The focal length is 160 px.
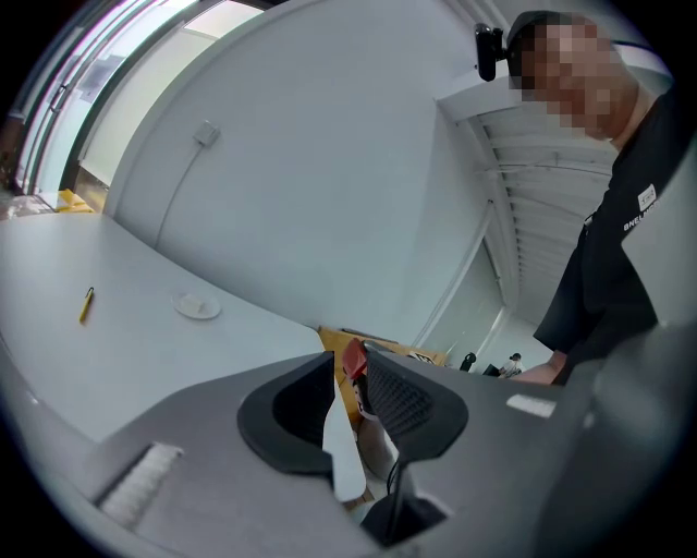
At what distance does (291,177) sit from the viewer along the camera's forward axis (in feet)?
2.004

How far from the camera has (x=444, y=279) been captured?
132.2cm

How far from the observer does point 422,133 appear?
2.530 ft

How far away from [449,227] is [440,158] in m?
0.505

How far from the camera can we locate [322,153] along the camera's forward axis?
62.4cm

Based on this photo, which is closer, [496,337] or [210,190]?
[210,190]

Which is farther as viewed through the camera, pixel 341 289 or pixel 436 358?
pixel 436 358

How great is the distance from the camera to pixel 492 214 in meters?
1.415

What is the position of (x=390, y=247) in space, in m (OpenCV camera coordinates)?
(0.239, -0.160, 0.942)

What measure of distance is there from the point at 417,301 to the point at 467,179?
1101 mm

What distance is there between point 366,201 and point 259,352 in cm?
77.8

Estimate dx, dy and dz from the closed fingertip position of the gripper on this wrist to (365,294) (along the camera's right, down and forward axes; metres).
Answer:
(0.086, 0.064, 0.867)

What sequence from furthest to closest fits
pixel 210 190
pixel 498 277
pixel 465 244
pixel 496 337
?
pixel 496 337 > pixel 498 277 > pixel 465 244 > pixel 210 190

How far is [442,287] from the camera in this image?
1.345 metres

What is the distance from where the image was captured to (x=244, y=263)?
64.3 centimetres

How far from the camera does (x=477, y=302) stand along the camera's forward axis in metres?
2.373

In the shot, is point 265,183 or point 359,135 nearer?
point 265,183

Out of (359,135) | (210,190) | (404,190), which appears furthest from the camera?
(404,190)

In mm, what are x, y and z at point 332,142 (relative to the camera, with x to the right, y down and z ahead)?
(-76, -601, 622)

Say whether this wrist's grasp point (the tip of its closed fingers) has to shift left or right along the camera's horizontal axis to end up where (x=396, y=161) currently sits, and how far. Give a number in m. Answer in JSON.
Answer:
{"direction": "right", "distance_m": 0.250}

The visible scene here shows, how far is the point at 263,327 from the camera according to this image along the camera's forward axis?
49.6 cm

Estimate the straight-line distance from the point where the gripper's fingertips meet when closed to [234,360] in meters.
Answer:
0.377

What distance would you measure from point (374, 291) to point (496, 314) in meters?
4.440

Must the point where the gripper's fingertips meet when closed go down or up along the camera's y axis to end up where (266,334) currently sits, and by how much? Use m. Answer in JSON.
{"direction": "down", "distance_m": 0.136}

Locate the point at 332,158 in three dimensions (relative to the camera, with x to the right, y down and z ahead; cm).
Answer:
(-7.6, -52.7, 65.0)

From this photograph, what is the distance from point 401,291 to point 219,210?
1.115m

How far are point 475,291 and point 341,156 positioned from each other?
8.585 feet
